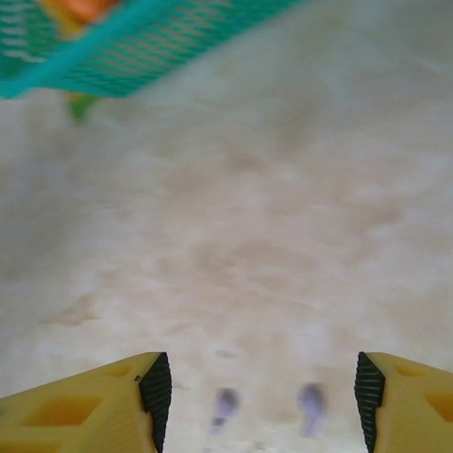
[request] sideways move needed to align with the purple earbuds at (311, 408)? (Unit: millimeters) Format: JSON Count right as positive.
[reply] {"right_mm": 35}
